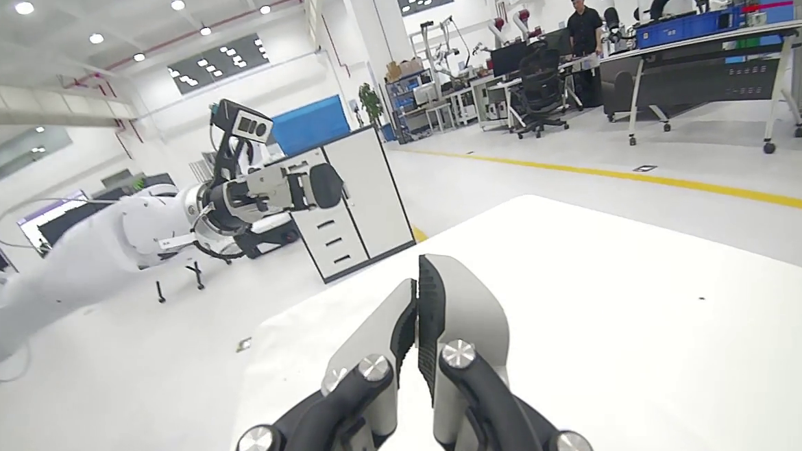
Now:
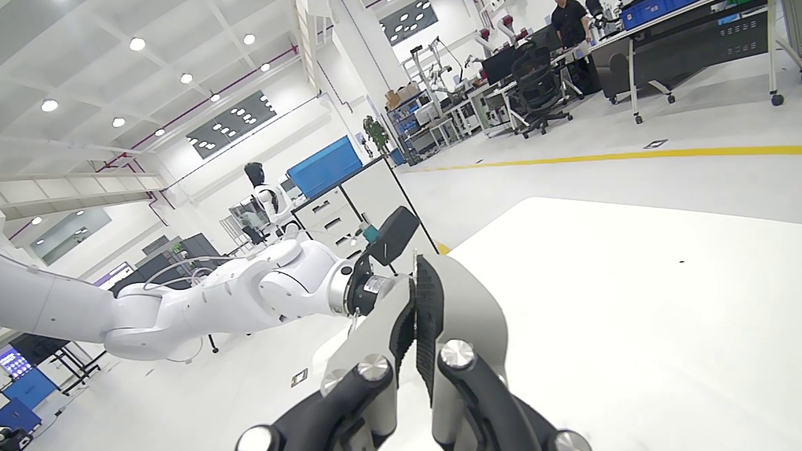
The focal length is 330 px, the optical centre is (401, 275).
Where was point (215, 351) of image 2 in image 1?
[161, 301]
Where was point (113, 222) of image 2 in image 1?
[74, 145]
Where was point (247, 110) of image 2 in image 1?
[237, 51]
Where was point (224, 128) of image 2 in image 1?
[210, 66]
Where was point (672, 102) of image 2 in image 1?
[667, 131]
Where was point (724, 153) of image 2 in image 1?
[709, 189]
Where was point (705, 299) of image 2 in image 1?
[731, 340]
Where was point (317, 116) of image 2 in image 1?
[312, 73]
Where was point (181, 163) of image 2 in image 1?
[158, 95]
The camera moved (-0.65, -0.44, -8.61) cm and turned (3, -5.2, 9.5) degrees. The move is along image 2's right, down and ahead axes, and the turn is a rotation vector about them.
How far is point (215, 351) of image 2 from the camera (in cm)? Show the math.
Same point in image 1: (161, 301)
Lens distortion: too large to triangulate
Depth ≈ 379.8 cm
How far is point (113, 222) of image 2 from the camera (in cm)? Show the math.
Same point in image 1: (74, 145)
Lens distortion: too large to triangulate
Depth ≈ 538.8 cm
